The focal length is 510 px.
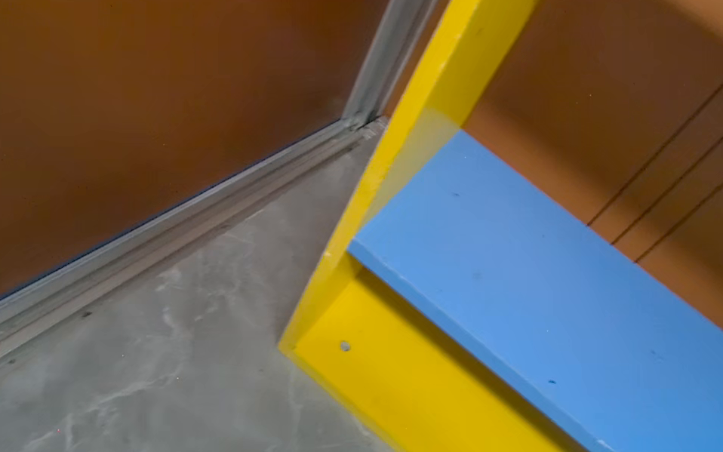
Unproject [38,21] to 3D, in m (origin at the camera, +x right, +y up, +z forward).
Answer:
(-0.175, 0.103, 0.283)

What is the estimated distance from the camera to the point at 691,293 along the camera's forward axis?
62.3cm

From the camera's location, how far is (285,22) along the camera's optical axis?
47.8 cm

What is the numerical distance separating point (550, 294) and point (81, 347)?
0.34 metres

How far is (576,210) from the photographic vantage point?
2.176 feet

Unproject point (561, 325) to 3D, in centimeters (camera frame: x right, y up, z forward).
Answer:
(13.8, -6.5, 34.6)

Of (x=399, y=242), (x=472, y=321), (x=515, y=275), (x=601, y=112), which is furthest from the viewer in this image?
(x=601, y=112)

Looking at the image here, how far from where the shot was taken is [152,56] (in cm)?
36.6

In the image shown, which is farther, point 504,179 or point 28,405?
point 504,179

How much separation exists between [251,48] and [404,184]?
195 mm

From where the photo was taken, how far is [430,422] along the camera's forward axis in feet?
1.36

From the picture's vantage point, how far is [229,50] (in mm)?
434

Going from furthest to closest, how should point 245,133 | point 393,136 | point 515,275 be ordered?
point 245,133 > point 515,275 > point 393,136

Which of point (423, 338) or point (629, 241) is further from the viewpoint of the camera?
point (629, 241)

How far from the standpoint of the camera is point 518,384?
304mm

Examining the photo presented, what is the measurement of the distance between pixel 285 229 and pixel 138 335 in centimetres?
17.2

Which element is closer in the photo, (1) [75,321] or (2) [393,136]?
(2) [393,136]

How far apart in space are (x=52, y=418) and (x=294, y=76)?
37.4 cm

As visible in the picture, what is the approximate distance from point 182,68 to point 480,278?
10.60 inches

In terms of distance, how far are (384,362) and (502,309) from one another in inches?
5.44

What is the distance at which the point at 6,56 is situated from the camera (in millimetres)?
282

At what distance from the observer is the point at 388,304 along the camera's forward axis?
476 millimetres

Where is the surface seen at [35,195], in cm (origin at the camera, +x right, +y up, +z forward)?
(-22.6, 1.8, 35.7)
